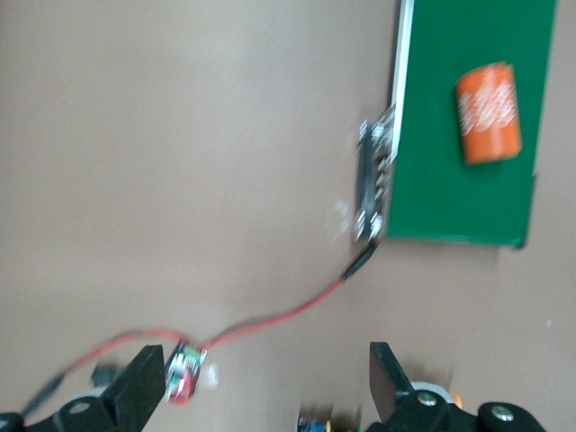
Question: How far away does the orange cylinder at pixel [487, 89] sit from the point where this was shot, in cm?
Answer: 32.3 cm

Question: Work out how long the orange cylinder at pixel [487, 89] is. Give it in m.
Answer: 0.088 m

